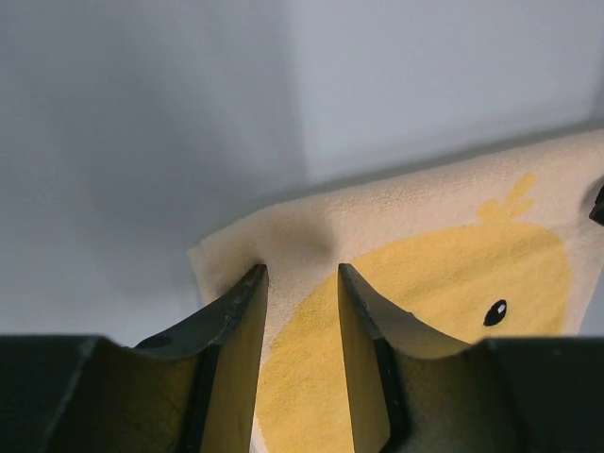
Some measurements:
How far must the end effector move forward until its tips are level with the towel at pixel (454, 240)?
3.7 cm

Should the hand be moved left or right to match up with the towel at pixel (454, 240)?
right

